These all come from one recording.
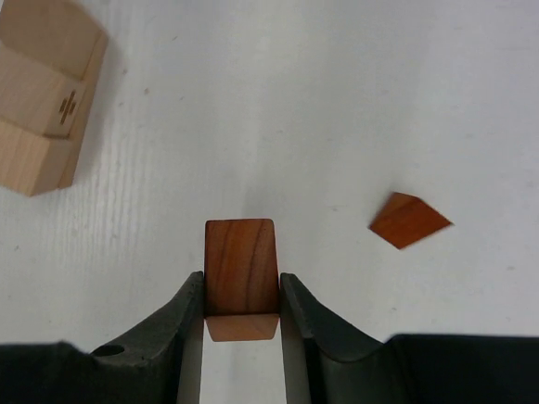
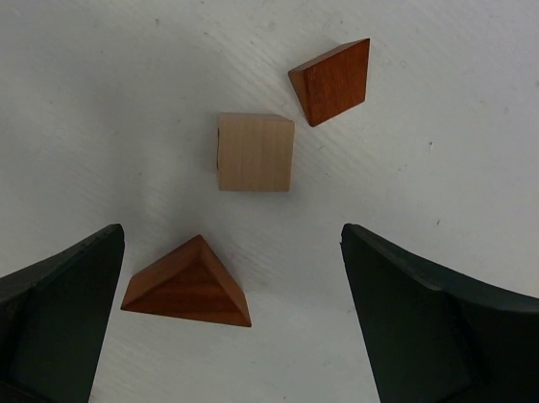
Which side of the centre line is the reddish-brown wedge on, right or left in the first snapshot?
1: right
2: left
1

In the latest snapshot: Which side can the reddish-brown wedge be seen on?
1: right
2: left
2

